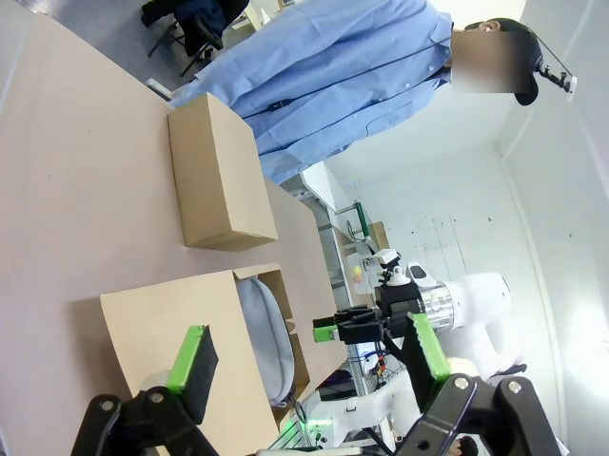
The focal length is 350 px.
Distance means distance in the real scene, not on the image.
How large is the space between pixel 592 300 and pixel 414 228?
2017 mm

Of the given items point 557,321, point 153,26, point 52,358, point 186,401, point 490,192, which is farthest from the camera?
point 490,192

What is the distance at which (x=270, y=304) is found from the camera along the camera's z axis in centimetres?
50.6

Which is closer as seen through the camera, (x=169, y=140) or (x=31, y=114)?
(x=31, y=114)

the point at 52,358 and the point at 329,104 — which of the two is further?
the point at 329,104

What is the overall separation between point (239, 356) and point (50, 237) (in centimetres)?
25.9

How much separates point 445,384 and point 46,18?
1.731 ft

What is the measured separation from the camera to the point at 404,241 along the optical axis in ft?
11.66

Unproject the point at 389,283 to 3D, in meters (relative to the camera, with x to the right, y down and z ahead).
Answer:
(0.140, 0.083, 0.551)

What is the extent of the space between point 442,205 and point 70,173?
3.68 meters

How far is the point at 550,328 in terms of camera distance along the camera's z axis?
2.88 m

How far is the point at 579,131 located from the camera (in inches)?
84.43

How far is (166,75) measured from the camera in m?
2.01

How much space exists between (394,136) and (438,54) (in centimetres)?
253.9

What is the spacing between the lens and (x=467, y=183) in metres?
3.52

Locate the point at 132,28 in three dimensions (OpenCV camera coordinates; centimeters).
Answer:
(-107.1, -127.8, 170.2)

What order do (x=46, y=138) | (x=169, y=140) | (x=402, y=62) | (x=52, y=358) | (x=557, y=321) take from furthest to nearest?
(x=557, y=321) → (x=402, y=62) → (x=169, y=140) → (x=46, y=138) → (x=52, y=358)

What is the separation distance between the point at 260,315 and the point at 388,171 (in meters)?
3.48

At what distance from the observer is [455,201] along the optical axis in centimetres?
351.0

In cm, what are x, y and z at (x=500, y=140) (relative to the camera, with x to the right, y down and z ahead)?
(228.4, -108.1, 345.8)

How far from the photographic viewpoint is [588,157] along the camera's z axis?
2102 mm

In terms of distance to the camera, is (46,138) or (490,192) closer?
(46,138)

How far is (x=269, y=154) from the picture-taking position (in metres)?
0.95
